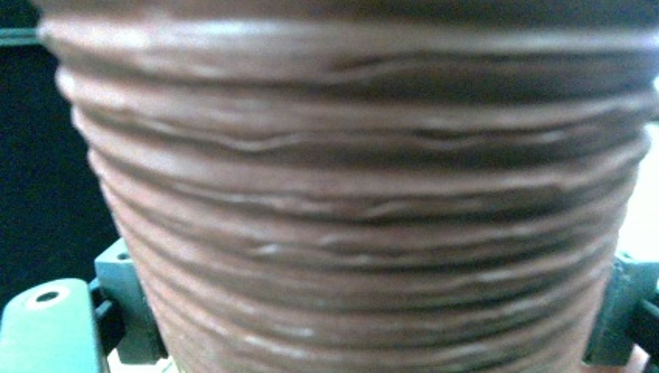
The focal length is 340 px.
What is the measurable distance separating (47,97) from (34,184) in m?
0.26

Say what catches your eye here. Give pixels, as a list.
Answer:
- cups [366,202]

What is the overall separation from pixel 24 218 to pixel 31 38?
0.51 m

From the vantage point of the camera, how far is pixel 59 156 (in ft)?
3.45

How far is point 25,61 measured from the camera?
938 millimetres

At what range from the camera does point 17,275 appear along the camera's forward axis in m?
0.98

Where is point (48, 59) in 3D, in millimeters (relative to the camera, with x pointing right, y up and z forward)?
(-817, 370, 981)

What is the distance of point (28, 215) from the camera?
39.04 inches

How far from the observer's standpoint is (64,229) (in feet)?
3.53

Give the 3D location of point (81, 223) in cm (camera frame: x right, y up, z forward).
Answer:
(-82.6, -12.4, 112.3)

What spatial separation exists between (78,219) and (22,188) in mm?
182

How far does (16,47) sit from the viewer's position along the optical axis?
35.99 inches

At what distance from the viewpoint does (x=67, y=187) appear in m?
1.08

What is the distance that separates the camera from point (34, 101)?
97.9cm
